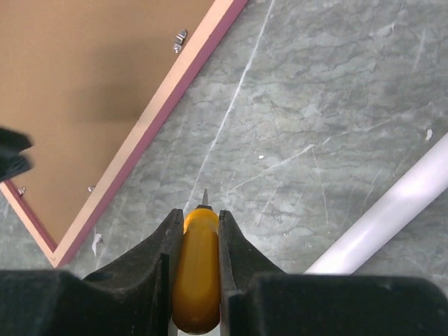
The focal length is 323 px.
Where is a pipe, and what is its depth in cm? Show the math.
Pixel: (430, 178)
Edges: (413, 166), (440, 195)
Size in pixels = √((440 - 413)² + (195 - 166)²) = 40 px
Actual size ≈ 2.5 cm
Distance from the camera = focal length · actual size / size in pixels = 323 · 2.5 / 40 = 20.2 cm
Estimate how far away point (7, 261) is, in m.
0.509
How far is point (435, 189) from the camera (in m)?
0.215
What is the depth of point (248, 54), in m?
0.288
